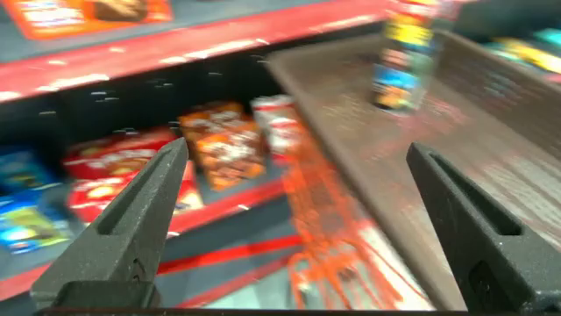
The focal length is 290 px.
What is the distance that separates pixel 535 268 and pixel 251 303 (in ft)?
3.210

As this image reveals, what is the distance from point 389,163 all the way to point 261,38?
277 mm

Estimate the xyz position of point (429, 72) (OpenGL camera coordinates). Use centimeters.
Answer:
(29.1, 16.5, -54.8)

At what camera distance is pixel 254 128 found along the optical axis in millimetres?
653

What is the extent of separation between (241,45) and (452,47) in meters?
0.384

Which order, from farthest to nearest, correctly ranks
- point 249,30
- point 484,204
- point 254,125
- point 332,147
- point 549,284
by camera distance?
point 254,125
point 249,30
point 332,147
point 484,204
point 549,284

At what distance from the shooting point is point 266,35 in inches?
18.01

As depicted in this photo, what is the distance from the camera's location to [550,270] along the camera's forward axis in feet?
0.221

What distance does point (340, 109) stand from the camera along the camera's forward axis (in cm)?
47.4

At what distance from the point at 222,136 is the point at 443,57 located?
1.535 ft

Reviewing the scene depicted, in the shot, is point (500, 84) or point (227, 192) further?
point (227, 192)

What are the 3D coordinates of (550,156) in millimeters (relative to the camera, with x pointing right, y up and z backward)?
(395, 2, -410)

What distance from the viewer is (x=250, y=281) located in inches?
37.52

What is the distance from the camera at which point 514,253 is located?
0.072m

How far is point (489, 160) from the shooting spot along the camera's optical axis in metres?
0.410

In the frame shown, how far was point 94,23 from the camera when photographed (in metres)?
0.379

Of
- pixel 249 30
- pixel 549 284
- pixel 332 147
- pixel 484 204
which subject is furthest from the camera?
pixel 249 30

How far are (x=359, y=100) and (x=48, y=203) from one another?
2.145 feet

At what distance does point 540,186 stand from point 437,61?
0.282 meters

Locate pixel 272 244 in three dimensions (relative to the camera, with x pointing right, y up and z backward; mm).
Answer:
(-24, -281, -927)

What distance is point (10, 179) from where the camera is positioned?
56.0 centimetres

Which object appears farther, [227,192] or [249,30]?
[227,192]
